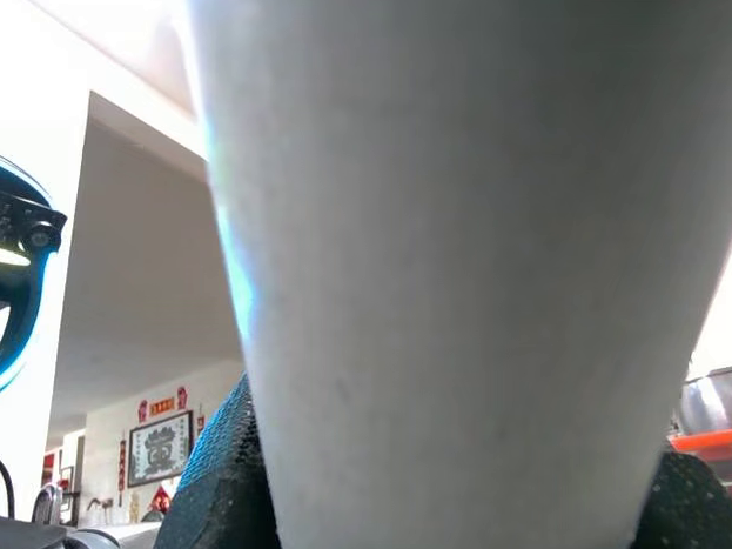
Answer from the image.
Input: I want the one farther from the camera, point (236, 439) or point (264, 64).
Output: Point (236, 439).
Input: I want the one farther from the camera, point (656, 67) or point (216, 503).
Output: Point (216, 503).
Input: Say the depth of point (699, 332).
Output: About 0.052 m.
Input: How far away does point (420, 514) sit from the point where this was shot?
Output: About 0.059 m.
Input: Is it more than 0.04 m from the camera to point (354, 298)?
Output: Yes.
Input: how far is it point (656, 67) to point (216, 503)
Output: About 0.069 m.
